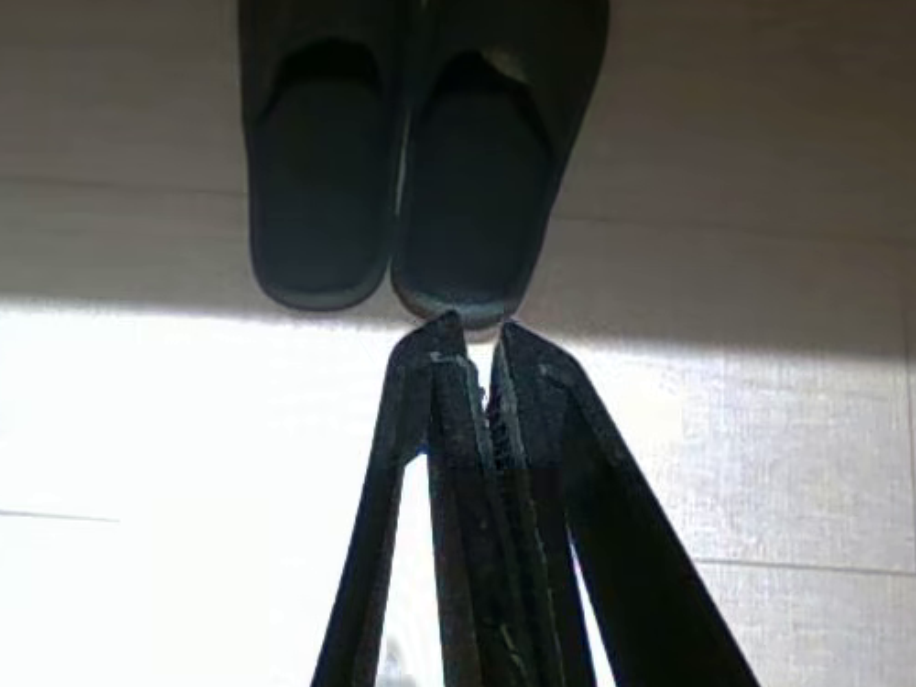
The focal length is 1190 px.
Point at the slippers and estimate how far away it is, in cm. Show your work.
Position in the image: (429, 92)
Edge pixels: (243, 88), (582, 123)
Size in the image = √((582 - 243)² + (123 - 88)²) = 341 px
True size ≈ 19.7 cm
Distance from the camera = focal length · true size / size in the image = 1190 · 19.7 / 341 = 68.7 cm
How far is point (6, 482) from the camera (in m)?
0.65
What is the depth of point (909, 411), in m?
0.67
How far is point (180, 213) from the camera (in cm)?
69.1
